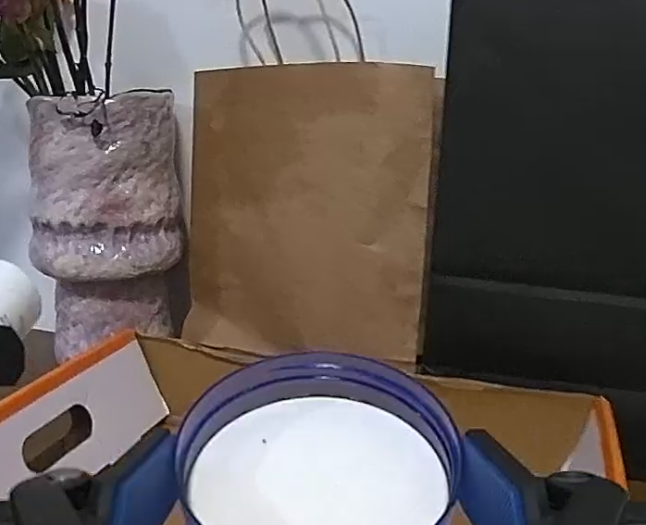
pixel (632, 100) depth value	388 millimeters
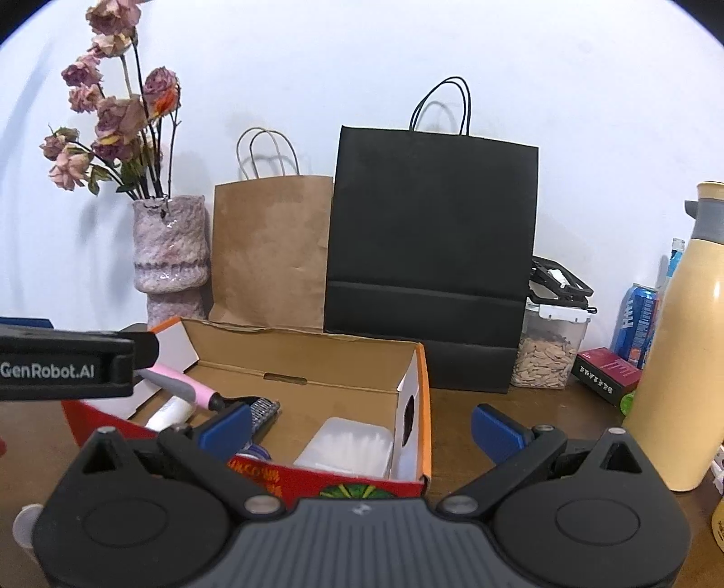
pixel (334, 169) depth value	474 millimeters
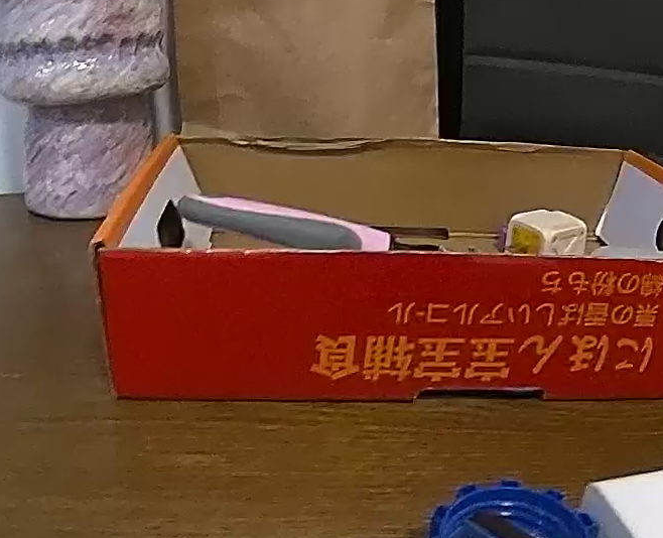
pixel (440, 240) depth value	521 millimeters
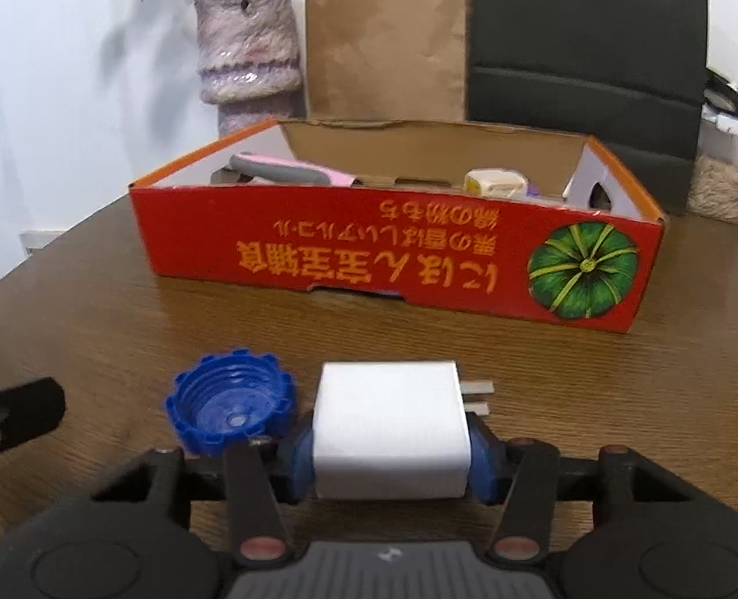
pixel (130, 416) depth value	180 millimeters
